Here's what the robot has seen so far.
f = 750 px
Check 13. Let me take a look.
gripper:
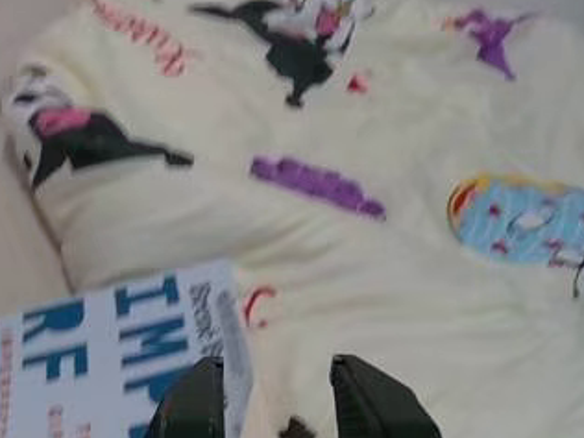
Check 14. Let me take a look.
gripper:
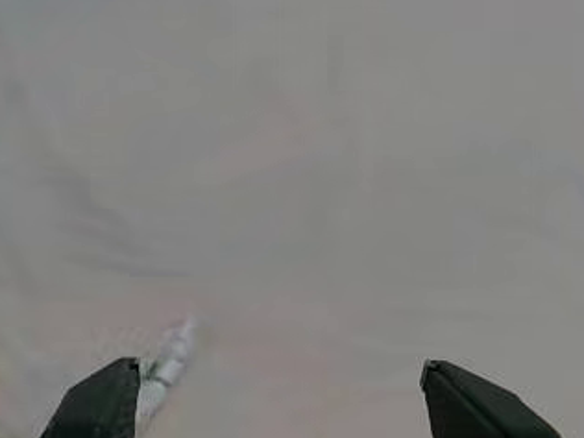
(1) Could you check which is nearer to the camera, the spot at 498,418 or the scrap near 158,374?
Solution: the spot at 498,418
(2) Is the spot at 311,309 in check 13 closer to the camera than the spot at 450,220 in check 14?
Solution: yes
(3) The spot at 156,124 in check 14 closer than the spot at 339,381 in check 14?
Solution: no
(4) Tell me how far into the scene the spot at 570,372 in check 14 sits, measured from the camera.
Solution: 451 millimeters
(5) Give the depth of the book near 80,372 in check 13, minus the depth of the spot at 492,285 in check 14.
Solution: -79 millimeters
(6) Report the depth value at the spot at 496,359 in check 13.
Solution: 438 millimeters
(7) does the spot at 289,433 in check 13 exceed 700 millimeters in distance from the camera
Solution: no
